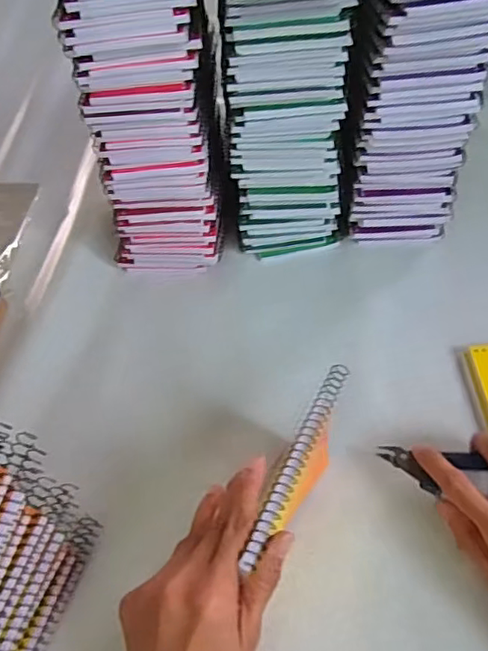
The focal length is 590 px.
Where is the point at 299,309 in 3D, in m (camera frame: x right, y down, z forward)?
(0.050, -0.015, 0.538)

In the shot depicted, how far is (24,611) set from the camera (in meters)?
0.371

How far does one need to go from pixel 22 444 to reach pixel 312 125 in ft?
1.061

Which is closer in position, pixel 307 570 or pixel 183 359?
pixel 307 570

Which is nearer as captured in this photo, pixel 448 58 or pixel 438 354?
pixel 448 58

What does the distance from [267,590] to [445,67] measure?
38.4 cm

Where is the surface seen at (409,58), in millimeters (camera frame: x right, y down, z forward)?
(124, -199, 429)

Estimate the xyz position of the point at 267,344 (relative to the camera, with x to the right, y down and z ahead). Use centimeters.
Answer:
(2.1, 1.6, 52.3)

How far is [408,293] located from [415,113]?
166 millimetres

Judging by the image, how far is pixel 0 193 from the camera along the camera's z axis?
648mm

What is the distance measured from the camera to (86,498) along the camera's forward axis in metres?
0.442

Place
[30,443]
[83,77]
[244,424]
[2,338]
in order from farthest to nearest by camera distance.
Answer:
[2,338] > [244,424] > [83,77] > [30,443]

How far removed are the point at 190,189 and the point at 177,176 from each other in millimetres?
16

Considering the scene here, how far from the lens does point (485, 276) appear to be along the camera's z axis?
1.842 ft

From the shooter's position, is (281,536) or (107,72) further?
(107,72)

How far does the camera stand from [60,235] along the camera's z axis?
0.624 m

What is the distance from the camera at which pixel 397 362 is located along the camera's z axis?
511 mm

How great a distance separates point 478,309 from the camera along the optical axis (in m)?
0.543

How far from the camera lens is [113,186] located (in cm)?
50.7

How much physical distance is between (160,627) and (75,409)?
209 millimetres

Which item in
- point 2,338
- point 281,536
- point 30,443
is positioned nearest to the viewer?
point 281,536

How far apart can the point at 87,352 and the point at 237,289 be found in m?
0.148

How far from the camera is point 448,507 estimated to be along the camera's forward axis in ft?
1.310
